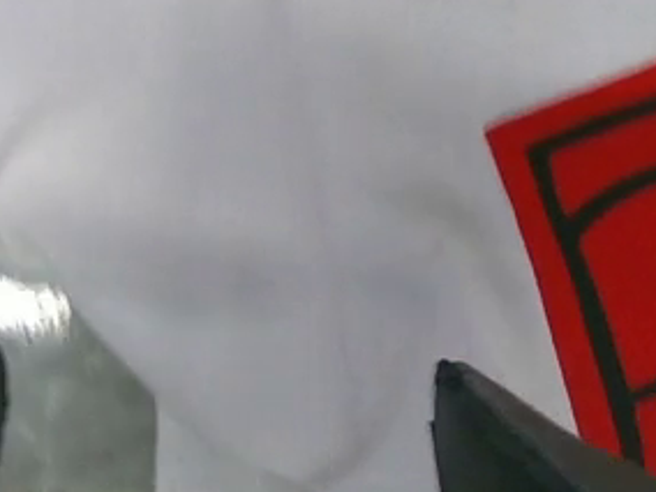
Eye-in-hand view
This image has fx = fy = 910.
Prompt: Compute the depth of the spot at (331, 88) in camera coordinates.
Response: 254 mm

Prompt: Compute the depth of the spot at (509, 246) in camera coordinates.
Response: 274 mm

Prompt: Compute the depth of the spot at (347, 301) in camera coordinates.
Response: 269 mm

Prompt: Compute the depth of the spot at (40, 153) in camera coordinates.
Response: 244 mm

